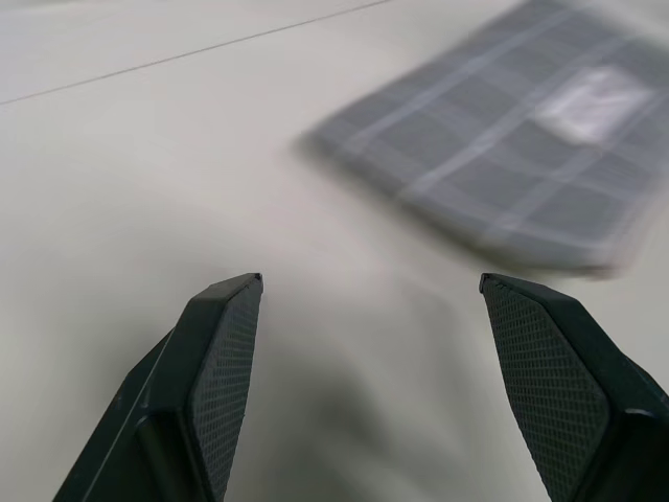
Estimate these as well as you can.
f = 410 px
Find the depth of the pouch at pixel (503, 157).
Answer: 18.8 centimeters
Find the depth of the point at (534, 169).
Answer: 18.4 centimeters
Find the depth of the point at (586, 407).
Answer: 6.1 centimeters
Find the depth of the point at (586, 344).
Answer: 6.6 centimeters
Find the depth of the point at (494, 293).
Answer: 9.7 centimeters
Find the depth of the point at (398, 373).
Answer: 11.1 centimeters
